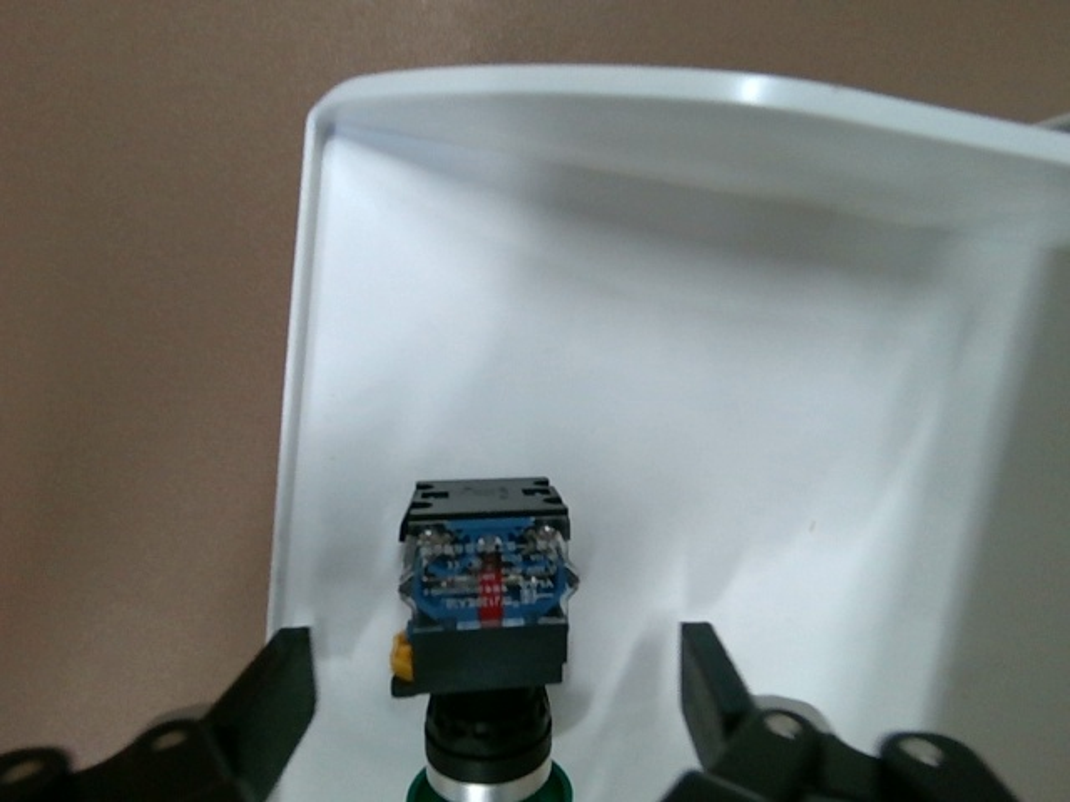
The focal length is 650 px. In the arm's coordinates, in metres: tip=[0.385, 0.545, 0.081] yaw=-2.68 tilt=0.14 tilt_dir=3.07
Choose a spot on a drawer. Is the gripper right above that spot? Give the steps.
Drawer: at (669, 335)
Going straight down, the gripper lands at: (496, 639)
Gap right in the image ≈ 0.045 m
Gap up in the image ≈ 0.076 m
Image right, in the arm's axes = (cos(yaw), sin(yaw)) = (cos(-2.68), sin(-2.68)) = (-0.895, -0.445)
Image up, in the arm's axes = (-sin(yaw), cos(yaw)) = (0.445, -0.895)
Move = gap right · image right + gap up · image up = 0.045 · (-0.895, -0.445) + 0.076 · (0.445, -0.895) = (-0.006, -0.088) m
New position = tip + move = (0.385, 0.545) + (-0.006, -0.088) = (0.379, 0.457) m
Length of the move = √((-0.006)² + (-0.088)²) = 0.088 m
Lined up (within 0.02 m)? 0.088 ≥ 0.02, so no
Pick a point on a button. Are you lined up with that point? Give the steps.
Button: at (487, 644)
Going straight down, the gripper lands at: (496, 639)
Gap right in the image ≈ -0.004 m
Gap up in the image ≈ 0.017 m
Image right, in the arm's axes = (cos(yaw), sin(yaw)) = (cos(-2.68), sin(-2.68)) = (-0.895, -0.445)
Image up, in the arm's axes = (-sin(yaw), cos(yaw)) = (0.445, -0.895)
Move = gap right · image right + gap up · image up = -0.004 · (-0.895, -0.445) + 0.017 · (0.445, -0.895) = (0.011, -0.013) m
New position = tip + move = (0.385, 0.545) + (0.011, -0.013) = (0.396, 0.532) m
Length of the move = √(0.011² + (-0.013)²) = 0.017 m
Lined up (within 0.02 m)? 0.017 < 0.02, so yes
